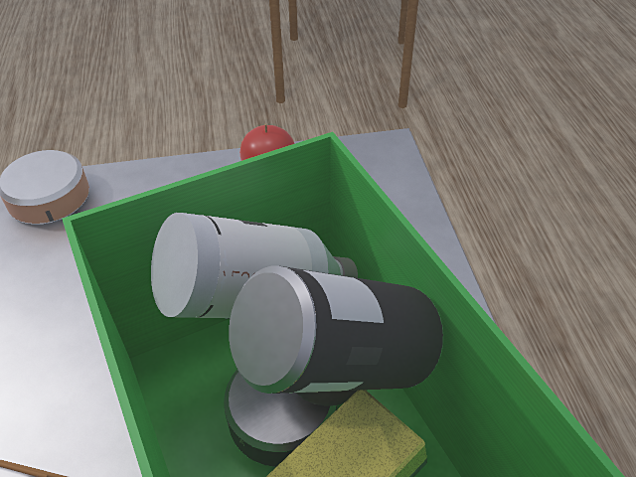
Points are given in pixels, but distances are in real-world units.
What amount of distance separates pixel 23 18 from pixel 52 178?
2041 mm

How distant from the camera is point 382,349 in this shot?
34.1cm

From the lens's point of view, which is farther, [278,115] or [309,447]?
[278,115]

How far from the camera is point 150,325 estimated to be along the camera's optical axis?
513 mm

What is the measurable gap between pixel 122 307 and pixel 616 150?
166.0 centimetres

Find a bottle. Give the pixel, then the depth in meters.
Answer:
[226,259], 0.382 meters

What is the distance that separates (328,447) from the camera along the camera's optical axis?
38.1 centimetres

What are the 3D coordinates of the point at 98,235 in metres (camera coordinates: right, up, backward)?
(-0.150, 0.002, -0.426)

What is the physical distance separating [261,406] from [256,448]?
1.18 inches

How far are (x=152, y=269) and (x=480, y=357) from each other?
21.9cm

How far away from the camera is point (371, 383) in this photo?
35.3cm

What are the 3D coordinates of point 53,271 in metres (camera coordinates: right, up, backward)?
(-0.255, -0.032, -0.600)

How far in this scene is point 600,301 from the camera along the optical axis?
4.635 feet

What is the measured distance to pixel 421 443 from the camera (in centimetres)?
37.2

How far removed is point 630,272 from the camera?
1.469m

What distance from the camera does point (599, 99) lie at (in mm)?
1943

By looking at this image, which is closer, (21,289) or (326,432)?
(326,432)

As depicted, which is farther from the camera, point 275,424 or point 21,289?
point 21,289

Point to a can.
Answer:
(332, 333)
